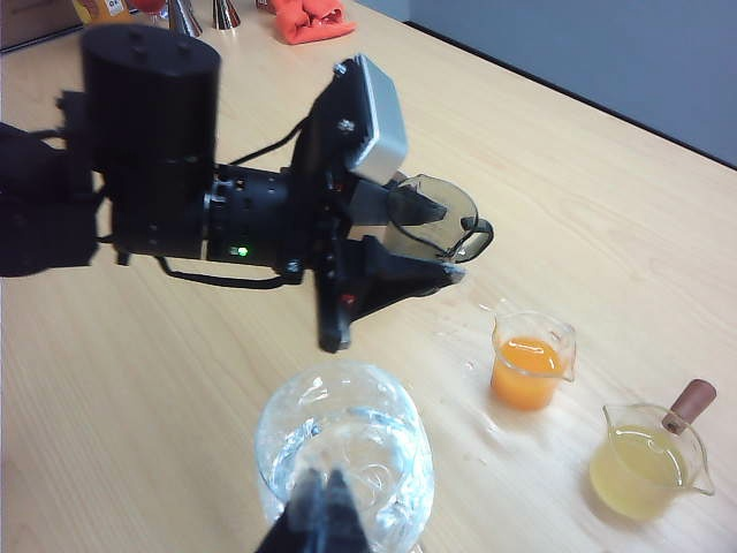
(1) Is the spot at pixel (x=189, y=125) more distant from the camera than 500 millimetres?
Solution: no
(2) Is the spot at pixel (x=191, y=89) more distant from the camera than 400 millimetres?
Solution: no
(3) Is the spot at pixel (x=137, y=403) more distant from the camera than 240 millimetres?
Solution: yes
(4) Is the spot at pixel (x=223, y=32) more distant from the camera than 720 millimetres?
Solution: yes
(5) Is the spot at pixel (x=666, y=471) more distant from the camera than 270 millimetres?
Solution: yes
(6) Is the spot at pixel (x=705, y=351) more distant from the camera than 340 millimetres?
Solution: yes
